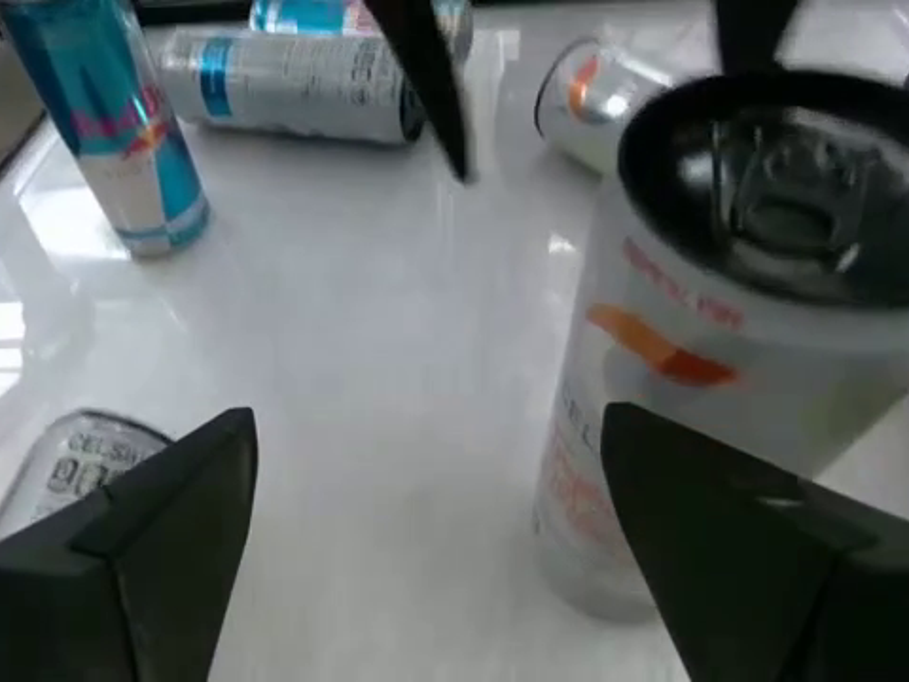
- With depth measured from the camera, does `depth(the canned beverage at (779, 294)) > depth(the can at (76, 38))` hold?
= no
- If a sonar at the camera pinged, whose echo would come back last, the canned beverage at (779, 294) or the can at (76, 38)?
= the can
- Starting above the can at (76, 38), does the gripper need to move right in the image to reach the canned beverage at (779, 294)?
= yes
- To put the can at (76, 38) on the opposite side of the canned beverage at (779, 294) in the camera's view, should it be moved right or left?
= right
